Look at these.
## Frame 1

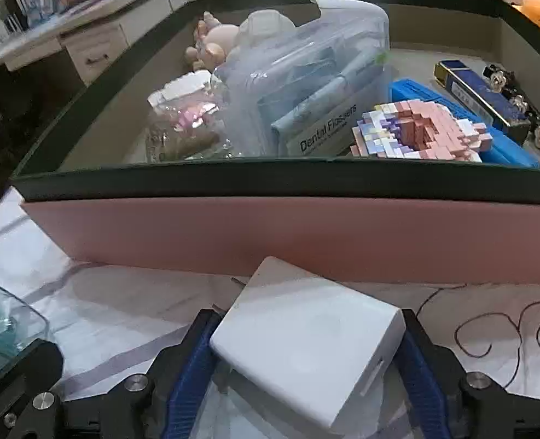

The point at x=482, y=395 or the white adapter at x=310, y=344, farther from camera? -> The more distant is the white adapter at x=310, y=344.
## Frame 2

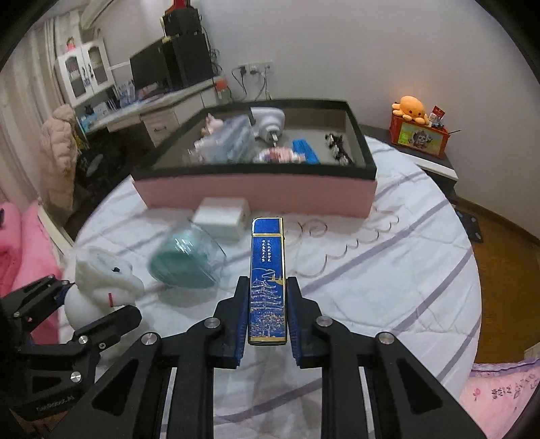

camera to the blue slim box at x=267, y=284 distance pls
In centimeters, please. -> 10.6 centimeters or so.
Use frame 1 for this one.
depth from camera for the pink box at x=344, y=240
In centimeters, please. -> Around 10.5 centimeters.
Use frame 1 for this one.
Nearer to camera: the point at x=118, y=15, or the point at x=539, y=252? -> The point at x=539, y=252 is in front.
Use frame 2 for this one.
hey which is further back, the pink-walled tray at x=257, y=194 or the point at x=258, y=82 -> The point at x=258, y=82, I'd say.
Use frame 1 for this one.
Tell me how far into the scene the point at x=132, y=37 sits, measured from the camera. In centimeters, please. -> It's 86.6 centimeters away.
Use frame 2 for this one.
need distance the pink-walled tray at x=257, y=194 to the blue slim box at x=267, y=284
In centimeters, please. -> Straight line: 11.8 centimeters.
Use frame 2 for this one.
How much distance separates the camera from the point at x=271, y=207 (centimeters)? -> The point at x=271, y=207 sits about 21.4 centimeters away.
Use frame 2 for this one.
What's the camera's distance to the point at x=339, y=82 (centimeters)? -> It's roughly 92.7 centimeters from the lens.
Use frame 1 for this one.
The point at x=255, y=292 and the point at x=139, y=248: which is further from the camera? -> The more distant is the point at x=139, y=248.
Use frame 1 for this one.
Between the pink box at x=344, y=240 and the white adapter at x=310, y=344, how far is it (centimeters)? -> Somewhere around 3.4 centimeters.
